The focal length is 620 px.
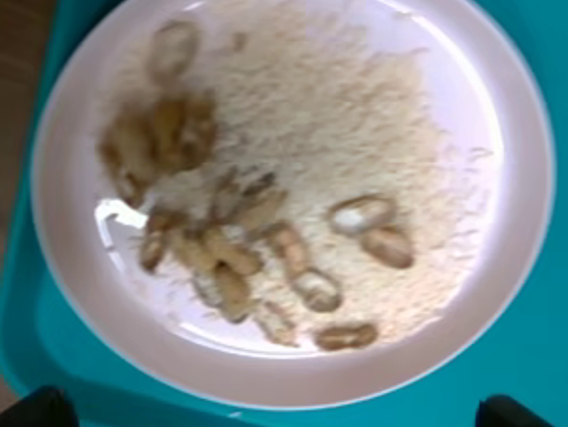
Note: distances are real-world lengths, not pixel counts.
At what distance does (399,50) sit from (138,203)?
0.11m

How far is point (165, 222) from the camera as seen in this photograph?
23.5cm

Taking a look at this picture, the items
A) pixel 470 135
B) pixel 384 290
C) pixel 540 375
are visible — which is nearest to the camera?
pixel 470 135

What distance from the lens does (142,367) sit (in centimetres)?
25.8

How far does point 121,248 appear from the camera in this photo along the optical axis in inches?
9.59

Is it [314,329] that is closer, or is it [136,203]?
[136,203]

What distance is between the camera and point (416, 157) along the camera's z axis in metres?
0.23

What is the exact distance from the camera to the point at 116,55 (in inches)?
8.14

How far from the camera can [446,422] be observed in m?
0.30

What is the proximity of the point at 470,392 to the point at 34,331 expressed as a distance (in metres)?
0.20

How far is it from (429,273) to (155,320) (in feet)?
0.39

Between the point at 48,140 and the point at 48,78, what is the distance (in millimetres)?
21

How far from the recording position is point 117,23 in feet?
0.64

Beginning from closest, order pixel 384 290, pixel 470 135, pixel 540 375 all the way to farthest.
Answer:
pixel 470 135 → pixel 384 290 → pixel 540 375

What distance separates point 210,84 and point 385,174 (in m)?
0.07

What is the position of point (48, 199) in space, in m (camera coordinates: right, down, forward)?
(-0.086, -0.005, 0.221)

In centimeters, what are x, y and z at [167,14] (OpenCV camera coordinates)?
(-3.9, -6.6, 20.2)

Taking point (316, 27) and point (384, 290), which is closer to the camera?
point (316, 27)

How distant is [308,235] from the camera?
232 millimetres

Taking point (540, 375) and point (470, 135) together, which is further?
point (540, 375)

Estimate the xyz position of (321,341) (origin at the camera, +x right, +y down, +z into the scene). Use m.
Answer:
(0.016, 0.055, 0.267)

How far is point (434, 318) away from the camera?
0.26 meters

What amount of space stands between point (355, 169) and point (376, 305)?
6.8 centimetres
